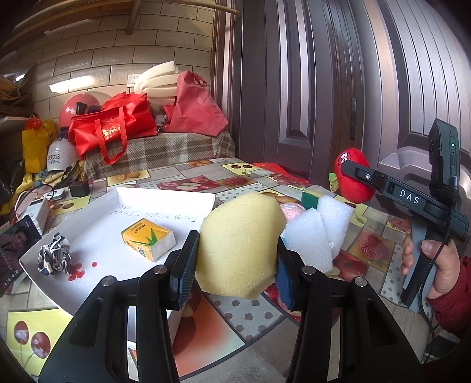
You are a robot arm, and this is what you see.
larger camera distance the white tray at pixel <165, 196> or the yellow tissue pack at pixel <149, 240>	the white tray
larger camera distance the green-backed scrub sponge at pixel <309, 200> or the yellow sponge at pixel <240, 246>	the green-backed scrub sponge
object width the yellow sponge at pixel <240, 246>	0.044 m
